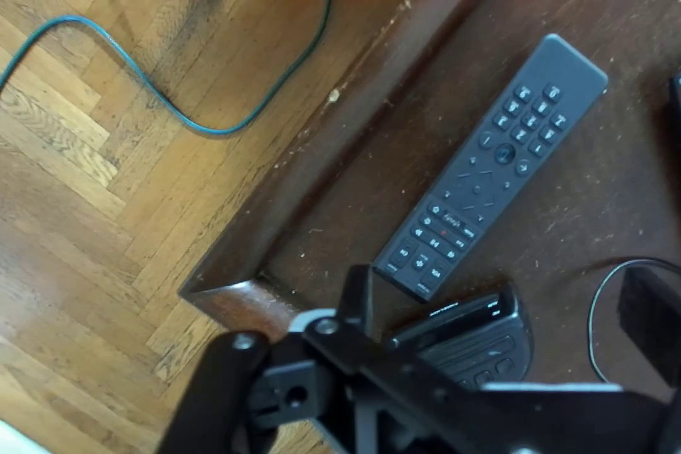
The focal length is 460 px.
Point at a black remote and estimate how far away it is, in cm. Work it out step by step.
Pixel: (485, 170)
Endpoints: (395, 284), (582, 54)
Apparent span = √((582 − 395)² + (284 − 54)²) = 296 px
True span ≈ 17.5 cm
Distance from the camera = focal length × true span / apparent span = 460 × 17.5 / 296 = 27.2 cm
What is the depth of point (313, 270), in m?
0.32
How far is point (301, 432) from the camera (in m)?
1.15
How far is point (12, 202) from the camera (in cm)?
100.5
